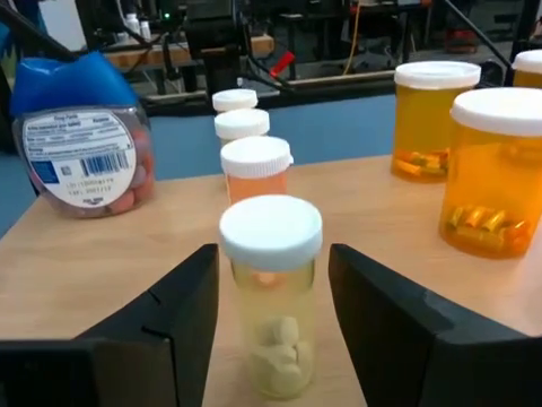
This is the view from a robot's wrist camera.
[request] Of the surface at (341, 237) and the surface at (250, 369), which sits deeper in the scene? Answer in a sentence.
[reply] Of the surface at (341, 237) and the surface at (250, 369), the one with the larger depth is the surface at (341, 237).
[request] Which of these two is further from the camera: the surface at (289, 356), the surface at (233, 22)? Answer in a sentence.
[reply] Between the surface at (289, 356) and the surface at (233, 22), the greater distance from the camera belongs to the surface at (233, 22).
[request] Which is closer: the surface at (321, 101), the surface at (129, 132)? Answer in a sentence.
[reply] Between the surface at (321, 101) and the surface at (129, 132), the one more in the foreground is the surface at (129, 132).
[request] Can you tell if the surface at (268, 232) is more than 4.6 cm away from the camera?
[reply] Yes
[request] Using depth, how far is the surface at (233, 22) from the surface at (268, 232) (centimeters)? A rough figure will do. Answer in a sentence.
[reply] In the real scene, the surface at (233, 22) and the surface at (268, 232) are separated by 49 cm, point to point.
